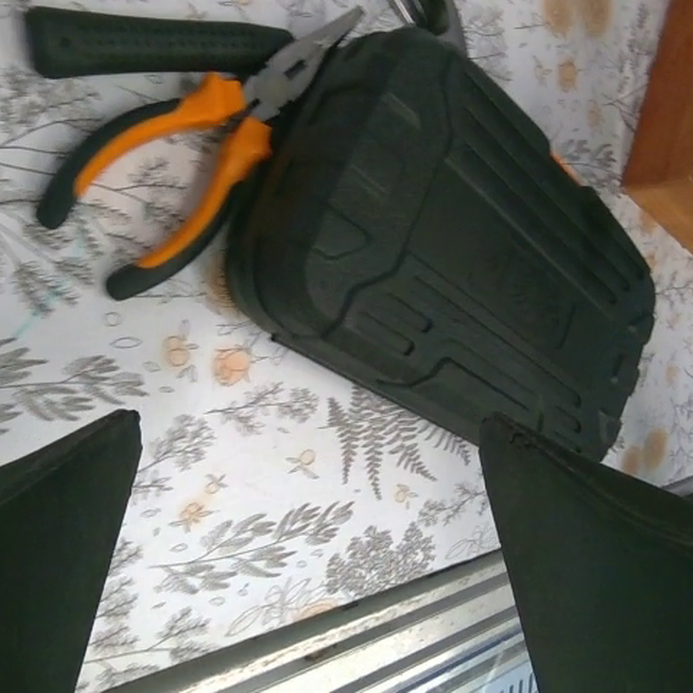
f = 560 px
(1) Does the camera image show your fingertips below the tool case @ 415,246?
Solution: yes
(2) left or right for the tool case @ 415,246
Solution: right
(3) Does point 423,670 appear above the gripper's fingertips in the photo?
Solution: no
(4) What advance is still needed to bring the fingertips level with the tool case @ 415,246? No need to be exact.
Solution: approximately 9 cm
